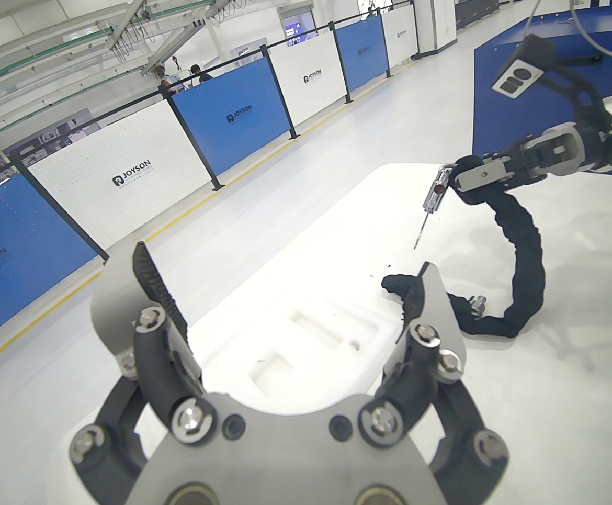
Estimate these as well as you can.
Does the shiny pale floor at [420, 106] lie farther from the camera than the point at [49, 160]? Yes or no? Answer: yes
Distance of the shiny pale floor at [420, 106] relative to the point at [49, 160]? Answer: around 374 centimetres
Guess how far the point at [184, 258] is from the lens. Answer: around 192 centimetres
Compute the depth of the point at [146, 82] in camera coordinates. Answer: around 462 centimetres
